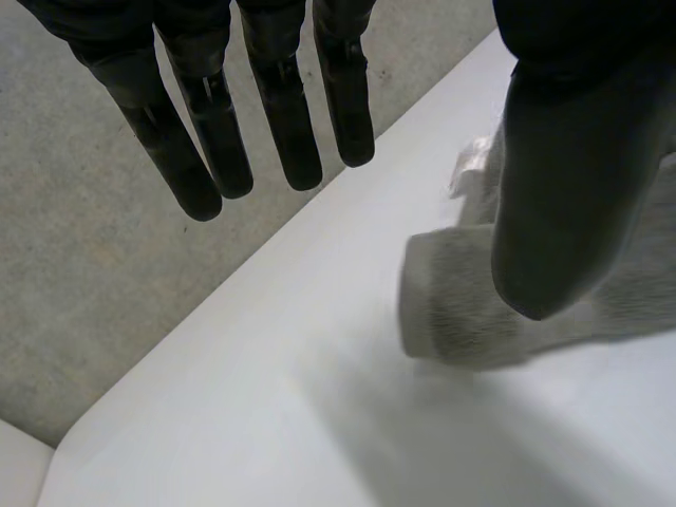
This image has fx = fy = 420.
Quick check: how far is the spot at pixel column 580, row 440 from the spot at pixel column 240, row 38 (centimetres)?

The real-world distance between the spot at pixel column 580, row 440 and the spot at pixel column 240, row 38 is approximately 63 cm.

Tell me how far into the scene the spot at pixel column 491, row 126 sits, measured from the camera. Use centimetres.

The spot at pixel column 491, row 126 lies at roughly 49 cm from the camera.

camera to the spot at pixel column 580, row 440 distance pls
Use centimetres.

The spot at pixel column 580, row 440 lies at roughly 19 cm from the camera.

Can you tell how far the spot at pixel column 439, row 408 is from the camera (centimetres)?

In this image, the depth of the spot at pixel column 439, row 408 is roughly 25 cm.

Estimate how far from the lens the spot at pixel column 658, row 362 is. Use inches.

From the lens, the spot at pixel column 658, row 362 is about 8 in away.

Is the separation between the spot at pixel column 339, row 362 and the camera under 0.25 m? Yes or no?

No

